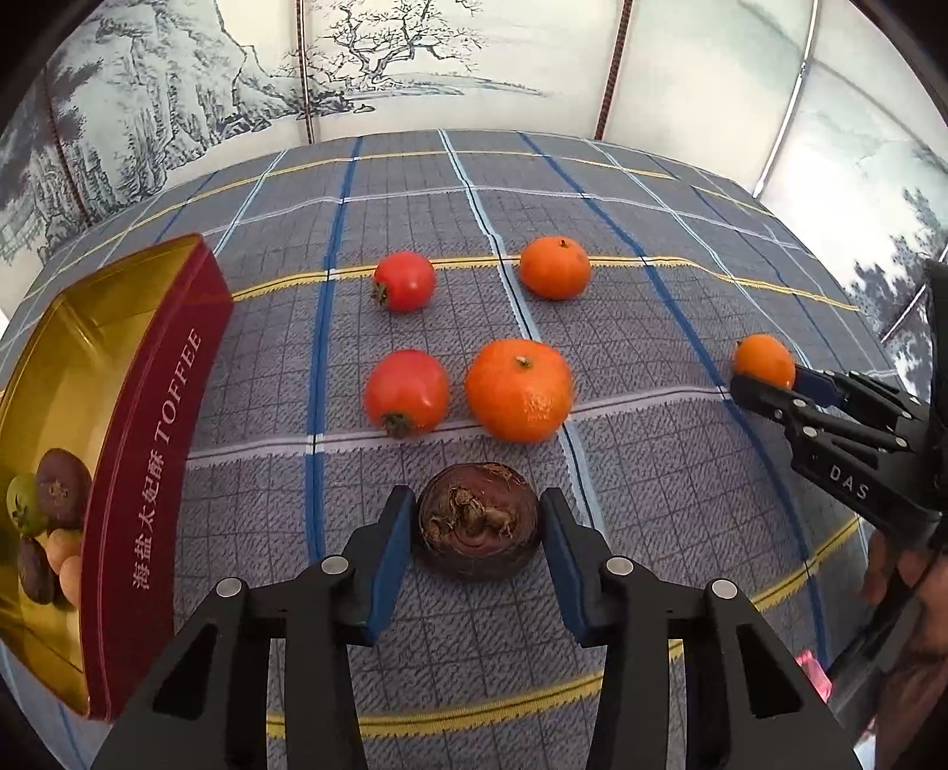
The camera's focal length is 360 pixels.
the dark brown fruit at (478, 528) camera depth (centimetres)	10.0
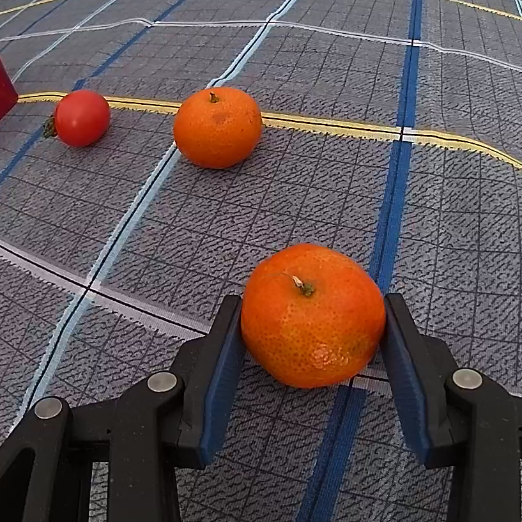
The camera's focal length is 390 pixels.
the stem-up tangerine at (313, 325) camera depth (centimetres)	9.4
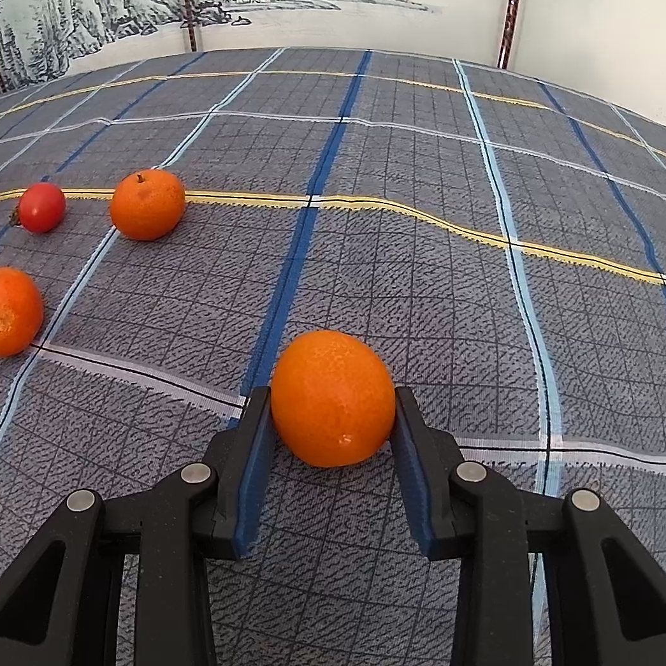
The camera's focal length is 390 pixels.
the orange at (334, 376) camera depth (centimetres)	10.0
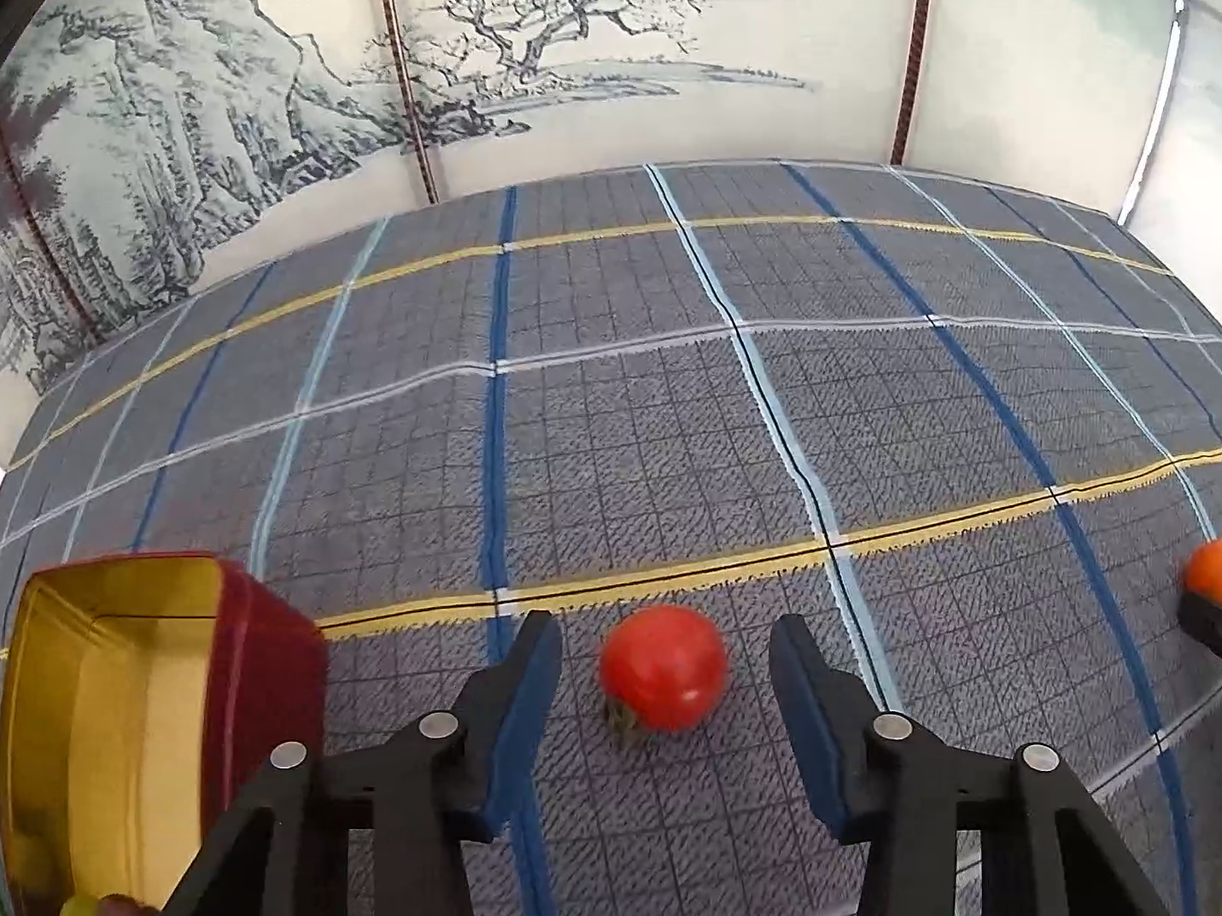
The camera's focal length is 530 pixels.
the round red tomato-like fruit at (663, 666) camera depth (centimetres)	11.4
